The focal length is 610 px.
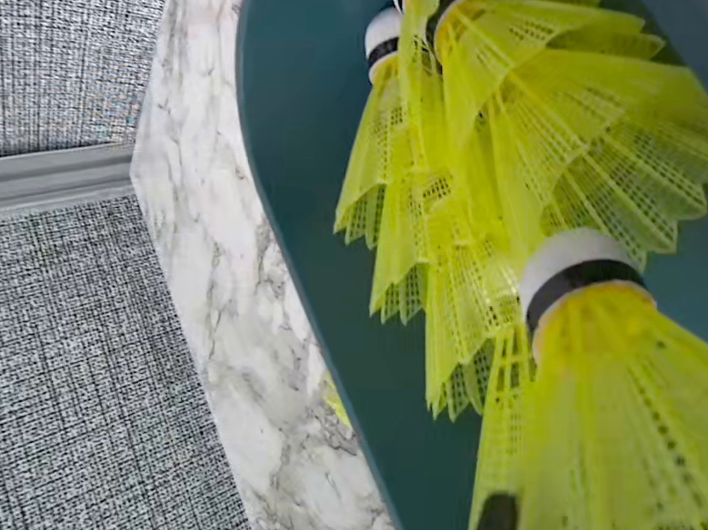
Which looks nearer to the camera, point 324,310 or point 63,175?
point 324,310

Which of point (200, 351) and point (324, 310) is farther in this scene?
point (200, 351)

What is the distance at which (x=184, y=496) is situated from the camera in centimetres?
66.8

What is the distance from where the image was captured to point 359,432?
0.207m

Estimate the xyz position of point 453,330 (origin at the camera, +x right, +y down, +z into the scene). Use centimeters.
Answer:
(2.9, 1.7, 17.2)

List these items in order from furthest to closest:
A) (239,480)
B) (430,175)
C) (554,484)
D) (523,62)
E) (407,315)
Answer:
(239,480) → (407,315) → (430,175) → (523,62) → (554,484)

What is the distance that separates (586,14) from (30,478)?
0.636 metres

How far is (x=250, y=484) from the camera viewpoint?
0.574 metres

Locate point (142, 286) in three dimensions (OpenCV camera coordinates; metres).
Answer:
(-0.204, 0.015, 0.722)

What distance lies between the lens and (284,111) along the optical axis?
231 mm

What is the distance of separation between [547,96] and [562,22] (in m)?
0.020

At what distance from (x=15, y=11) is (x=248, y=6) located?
0.403m

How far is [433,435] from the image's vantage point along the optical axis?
7.82 inches

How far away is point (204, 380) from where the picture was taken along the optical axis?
62.6 centimetres

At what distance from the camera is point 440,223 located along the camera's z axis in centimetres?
17.5

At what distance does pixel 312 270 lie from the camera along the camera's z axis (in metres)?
0.223

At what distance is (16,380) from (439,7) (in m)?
0.606

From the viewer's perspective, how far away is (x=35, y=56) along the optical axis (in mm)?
586

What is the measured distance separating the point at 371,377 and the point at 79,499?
1.691 ft

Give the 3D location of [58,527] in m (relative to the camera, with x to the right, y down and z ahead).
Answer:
(-0.233, 0.202, 0.633)

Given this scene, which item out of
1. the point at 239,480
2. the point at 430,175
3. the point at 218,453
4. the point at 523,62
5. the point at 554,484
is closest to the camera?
the point at 554,484

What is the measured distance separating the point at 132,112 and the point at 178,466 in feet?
1.071
